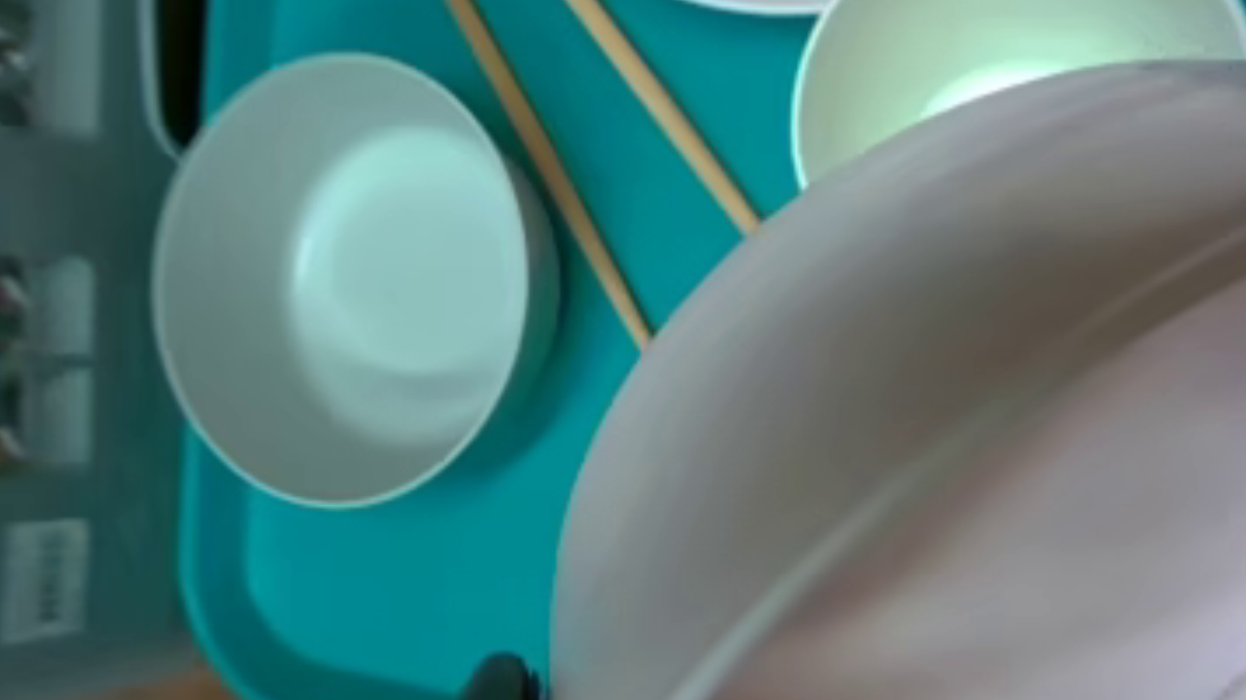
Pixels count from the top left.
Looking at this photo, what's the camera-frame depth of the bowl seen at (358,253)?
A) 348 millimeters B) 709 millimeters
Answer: A) 348 millimeters
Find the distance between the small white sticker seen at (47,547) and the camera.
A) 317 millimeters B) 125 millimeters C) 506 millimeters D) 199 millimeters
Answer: A) 317 millimeters
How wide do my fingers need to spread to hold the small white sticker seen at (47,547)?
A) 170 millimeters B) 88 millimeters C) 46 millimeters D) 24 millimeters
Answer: D) 24 millimeters
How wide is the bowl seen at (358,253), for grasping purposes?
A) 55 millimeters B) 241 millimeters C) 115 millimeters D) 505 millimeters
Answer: C) 115 millimeters
